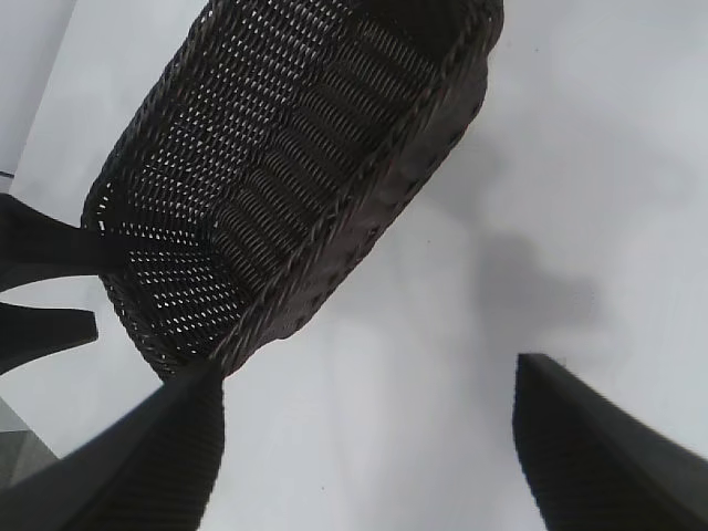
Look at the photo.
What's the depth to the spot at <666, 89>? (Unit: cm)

29.8 cm

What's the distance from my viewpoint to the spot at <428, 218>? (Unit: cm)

35.1 cm

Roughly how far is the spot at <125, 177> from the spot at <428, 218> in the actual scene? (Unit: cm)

20.9 cm

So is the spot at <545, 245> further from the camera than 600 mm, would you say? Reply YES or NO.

NO

